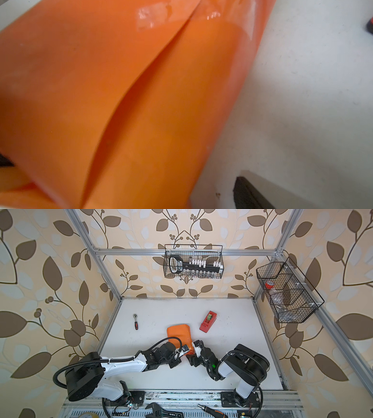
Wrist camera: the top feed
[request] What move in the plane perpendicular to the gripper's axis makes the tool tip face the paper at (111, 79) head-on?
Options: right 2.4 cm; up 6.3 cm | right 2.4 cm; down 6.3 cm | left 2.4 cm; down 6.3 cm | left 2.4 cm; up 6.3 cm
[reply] left 2.4 cm; up 6.3 cm
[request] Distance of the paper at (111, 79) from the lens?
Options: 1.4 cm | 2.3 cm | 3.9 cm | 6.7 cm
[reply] 6.7 cm
